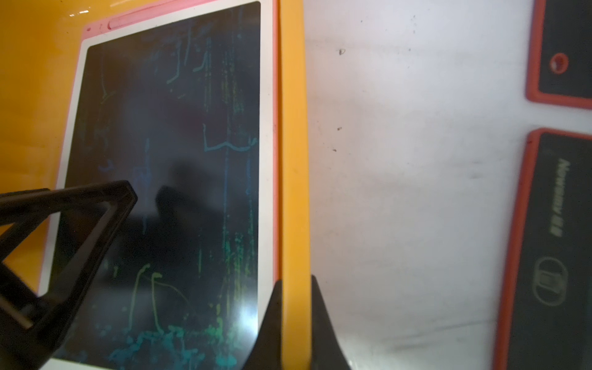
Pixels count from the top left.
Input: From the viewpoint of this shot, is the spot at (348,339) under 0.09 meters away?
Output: no
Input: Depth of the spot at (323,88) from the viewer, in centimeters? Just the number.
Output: 13.7
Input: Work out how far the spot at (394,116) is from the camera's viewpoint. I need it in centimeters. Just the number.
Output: 12.6
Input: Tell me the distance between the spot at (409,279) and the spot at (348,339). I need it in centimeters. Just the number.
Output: 4.5
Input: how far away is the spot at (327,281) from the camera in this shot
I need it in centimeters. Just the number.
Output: 12.0
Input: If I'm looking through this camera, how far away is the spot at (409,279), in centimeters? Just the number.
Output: 11.2
